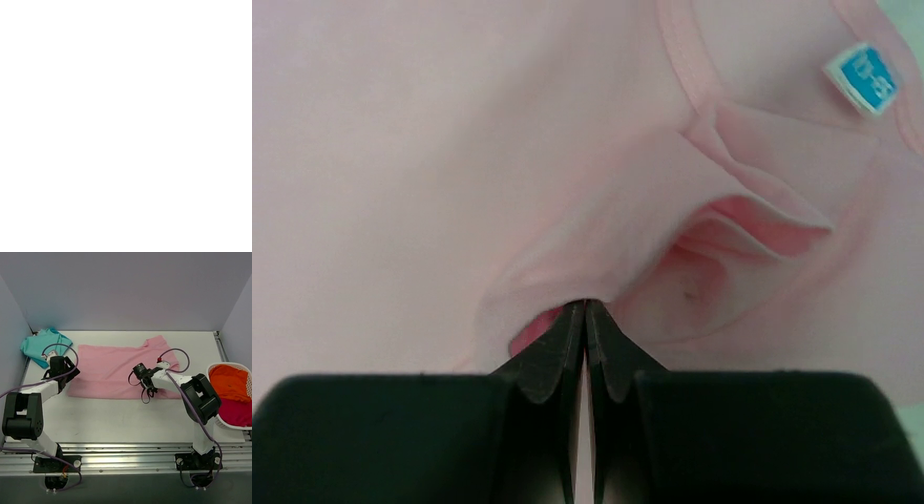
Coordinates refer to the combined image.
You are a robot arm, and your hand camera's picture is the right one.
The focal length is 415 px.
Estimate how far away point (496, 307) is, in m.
0.195
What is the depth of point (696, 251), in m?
0.189
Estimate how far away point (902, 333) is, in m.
0.181
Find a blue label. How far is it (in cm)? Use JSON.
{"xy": [864, 77], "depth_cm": 17.3}
